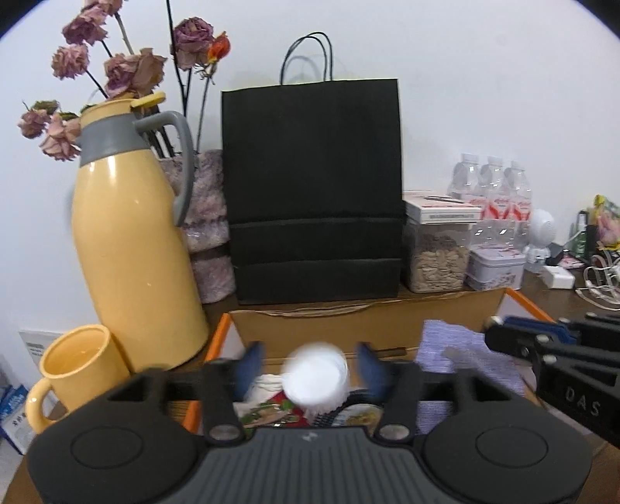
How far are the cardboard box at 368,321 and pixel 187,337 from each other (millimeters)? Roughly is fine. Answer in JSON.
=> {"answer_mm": 214}
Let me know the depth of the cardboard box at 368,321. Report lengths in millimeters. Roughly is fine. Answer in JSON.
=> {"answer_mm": 301}
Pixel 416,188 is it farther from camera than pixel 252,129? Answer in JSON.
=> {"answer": true}
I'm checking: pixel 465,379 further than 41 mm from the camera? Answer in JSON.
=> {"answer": true}
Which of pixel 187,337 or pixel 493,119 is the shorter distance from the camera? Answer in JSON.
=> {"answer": "pixel 187,337"}
